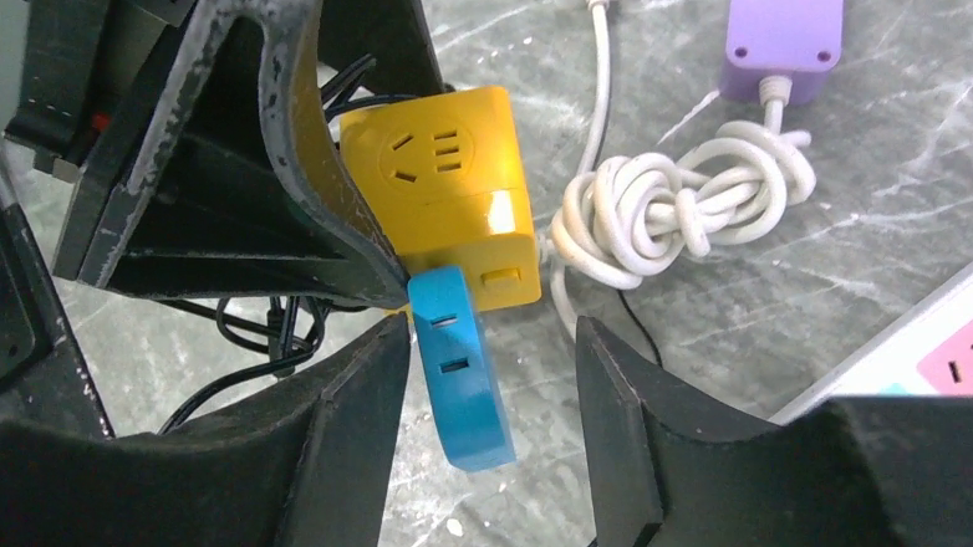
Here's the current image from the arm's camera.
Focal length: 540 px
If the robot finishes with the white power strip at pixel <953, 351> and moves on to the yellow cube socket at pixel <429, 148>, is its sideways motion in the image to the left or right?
Left
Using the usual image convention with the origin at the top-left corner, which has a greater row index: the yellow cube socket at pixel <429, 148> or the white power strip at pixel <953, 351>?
The white power strip
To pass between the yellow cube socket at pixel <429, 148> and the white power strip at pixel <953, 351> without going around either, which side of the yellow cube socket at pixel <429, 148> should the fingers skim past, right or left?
Right
